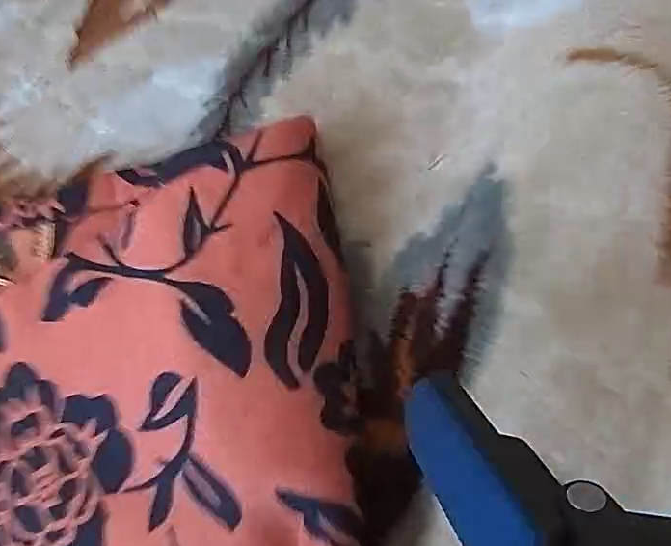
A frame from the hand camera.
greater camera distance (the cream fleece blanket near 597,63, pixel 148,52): Pixel 148,52
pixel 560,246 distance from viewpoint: 15 centimeters
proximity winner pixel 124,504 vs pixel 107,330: Pixel 124,504
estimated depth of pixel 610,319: 14 centimeters
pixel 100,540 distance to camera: 15 centimeters
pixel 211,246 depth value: 17 centimeters
